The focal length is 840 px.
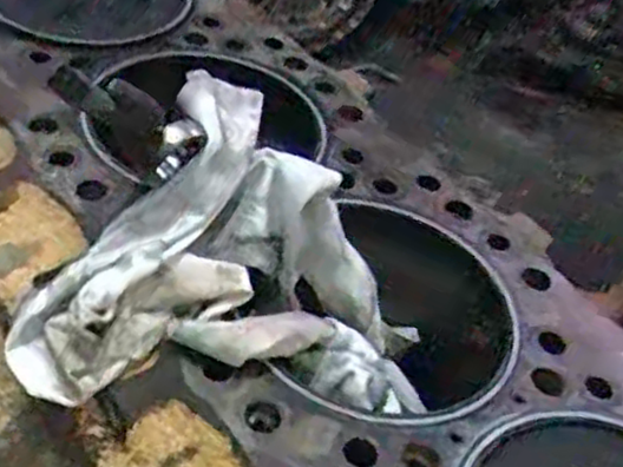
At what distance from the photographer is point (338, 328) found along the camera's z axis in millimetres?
408

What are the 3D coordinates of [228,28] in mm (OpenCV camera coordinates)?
(-58, -143, 585)

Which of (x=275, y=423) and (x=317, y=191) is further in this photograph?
(x=317, y=191)

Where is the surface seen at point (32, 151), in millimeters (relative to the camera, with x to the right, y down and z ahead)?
(-153, -45, 455)

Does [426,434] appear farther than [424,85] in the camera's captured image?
No

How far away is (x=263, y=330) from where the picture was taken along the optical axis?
0.363 meters

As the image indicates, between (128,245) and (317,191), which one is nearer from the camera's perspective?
(128,245)

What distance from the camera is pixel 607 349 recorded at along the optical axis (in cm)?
42.0

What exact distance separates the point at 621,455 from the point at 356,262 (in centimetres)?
15.5

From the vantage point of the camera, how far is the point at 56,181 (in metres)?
0.439

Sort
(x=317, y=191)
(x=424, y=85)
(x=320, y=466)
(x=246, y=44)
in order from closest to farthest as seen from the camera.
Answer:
(x=320, y=466) < (x=317, y=191) < (x=424, y=85) < (x=246, y=44)

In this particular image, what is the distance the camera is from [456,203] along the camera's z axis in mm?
488

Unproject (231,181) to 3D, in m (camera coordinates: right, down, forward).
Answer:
(-0.035, -0.023, 0.365)

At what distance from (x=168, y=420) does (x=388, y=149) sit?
236 mm

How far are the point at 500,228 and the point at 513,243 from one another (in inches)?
0.48

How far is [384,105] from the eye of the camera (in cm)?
51.7

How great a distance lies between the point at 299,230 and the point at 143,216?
0.307ft

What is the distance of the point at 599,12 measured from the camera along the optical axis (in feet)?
1.137

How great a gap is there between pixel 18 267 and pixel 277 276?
131 millimetres

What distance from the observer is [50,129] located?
467mm

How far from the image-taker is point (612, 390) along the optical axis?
0.405 m

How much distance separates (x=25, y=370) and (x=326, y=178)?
17.0 centimetres

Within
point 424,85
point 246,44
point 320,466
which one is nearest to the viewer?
point 320,466
